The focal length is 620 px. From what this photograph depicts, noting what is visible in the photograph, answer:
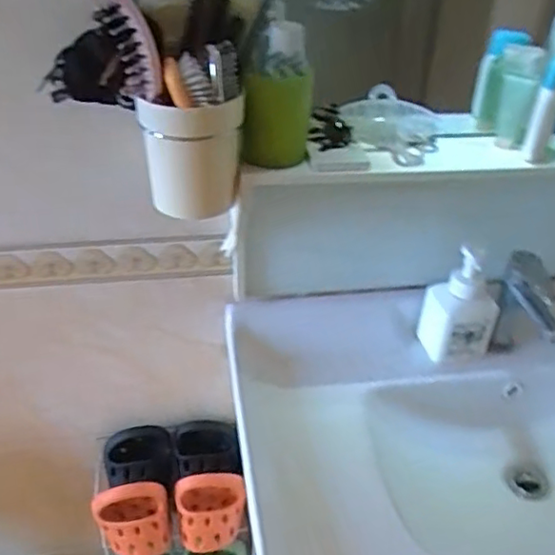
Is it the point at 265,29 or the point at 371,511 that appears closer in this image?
the point at 265,29

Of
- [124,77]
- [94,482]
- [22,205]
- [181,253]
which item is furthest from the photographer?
[94,482]

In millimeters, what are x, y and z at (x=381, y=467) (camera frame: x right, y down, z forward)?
(132, 243, 787)

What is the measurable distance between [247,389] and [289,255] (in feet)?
0.64

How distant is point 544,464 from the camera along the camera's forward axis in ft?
2.87

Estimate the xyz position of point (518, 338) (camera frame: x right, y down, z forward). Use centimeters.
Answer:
(36.3, 9.2, 92.5)

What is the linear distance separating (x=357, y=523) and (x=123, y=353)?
40.7 cm

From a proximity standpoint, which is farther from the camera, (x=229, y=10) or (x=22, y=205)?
(x=22, y=205)

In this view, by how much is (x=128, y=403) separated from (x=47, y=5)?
576mm

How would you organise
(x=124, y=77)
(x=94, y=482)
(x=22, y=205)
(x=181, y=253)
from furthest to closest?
(x=94, y=482)
(x=181, y=253)
(x=22, y=205)
(x=124, y=77)

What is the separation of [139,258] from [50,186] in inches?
5.95

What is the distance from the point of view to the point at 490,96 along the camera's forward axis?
788mm

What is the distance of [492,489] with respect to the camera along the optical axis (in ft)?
2.75

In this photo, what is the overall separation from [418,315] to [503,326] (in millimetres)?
137

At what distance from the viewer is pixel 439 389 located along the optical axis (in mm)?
861

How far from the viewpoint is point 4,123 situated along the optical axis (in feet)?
2.19

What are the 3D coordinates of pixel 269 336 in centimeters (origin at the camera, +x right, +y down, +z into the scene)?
(-1.1, 8.5, 89.5)

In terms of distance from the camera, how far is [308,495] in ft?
2.63

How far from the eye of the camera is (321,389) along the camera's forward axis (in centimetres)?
83.3

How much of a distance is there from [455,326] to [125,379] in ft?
1.61

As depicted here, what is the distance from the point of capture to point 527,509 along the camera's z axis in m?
0.84

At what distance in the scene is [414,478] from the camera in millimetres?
791

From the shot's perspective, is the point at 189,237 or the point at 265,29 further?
the point at 189,237
